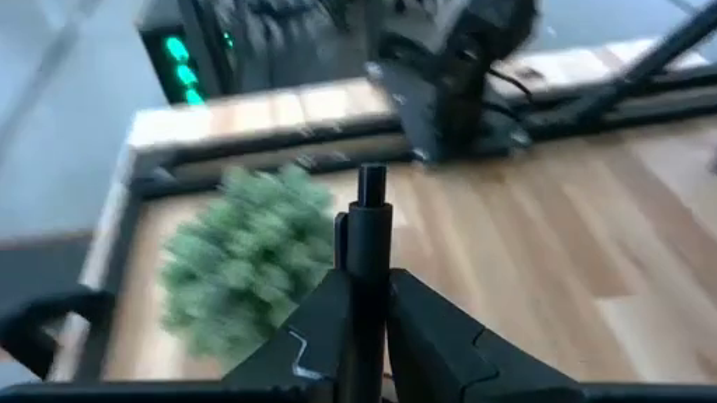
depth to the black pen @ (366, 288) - 10.1 centimetres
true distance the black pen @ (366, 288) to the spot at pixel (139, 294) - 37.2 centimetres
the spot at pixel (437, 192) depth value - 47.3 centimetres
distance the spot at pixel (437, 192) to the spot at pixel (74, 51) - 290.3 centimetres
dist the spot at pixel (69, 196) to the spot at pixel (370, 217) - 199.7 centimetres
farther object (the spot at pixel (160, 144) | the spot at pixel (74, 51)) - The spot at pixel (74, 51)
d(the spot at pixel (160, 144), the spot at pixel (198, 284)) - 33.2 centimetres
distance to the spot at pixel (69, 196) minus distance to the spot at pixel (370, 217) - 163.3 centimetres
